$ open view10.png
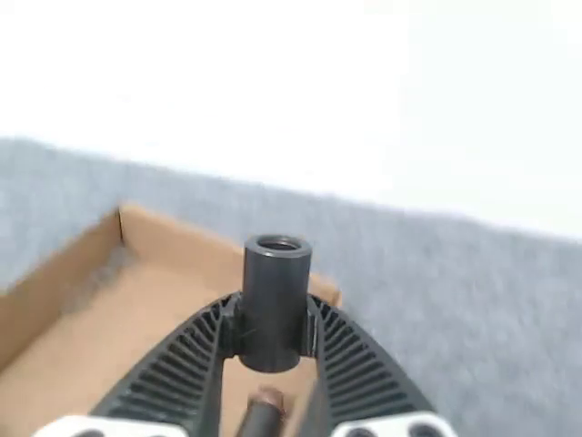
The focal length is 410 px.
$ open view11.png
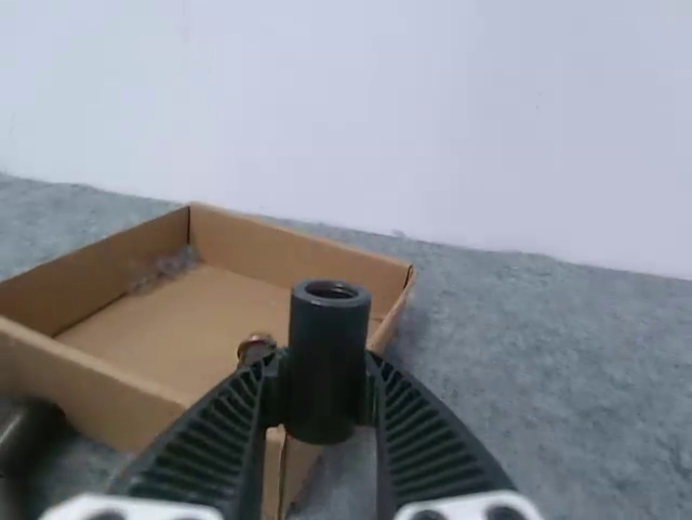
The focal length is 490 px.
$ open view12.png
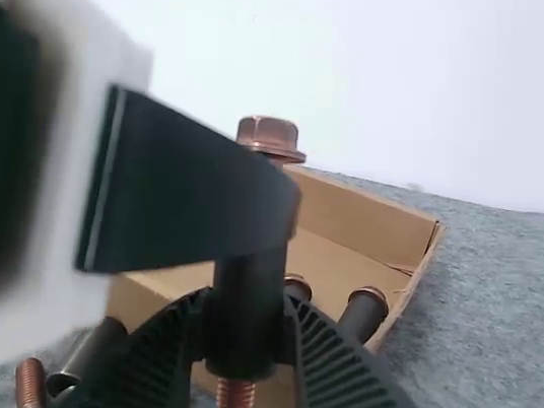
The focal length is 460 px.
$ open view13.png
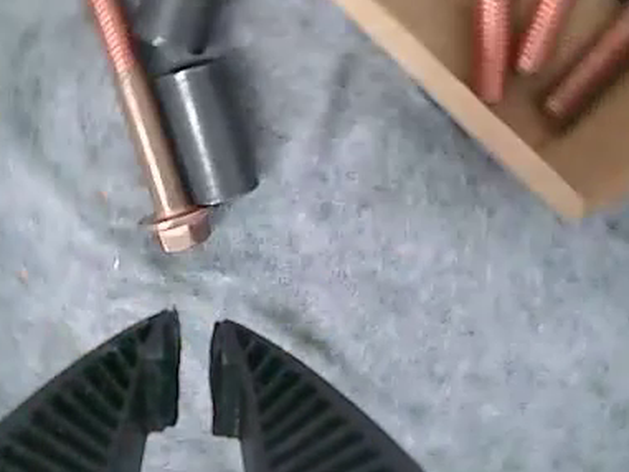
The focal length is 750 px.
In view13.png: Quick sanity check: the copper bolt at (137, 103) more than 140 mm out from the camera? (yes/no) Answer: Yes.
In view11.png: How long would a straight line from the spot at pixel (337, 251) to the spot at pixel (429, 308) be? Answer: The distance is about 85 mm.
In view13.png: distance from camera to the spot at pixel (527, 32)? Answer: Depth: 193 mm.
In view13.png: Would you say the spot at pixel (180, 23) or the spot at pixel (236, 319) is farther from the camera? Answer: The spot at pixel (236, 319), by depth.
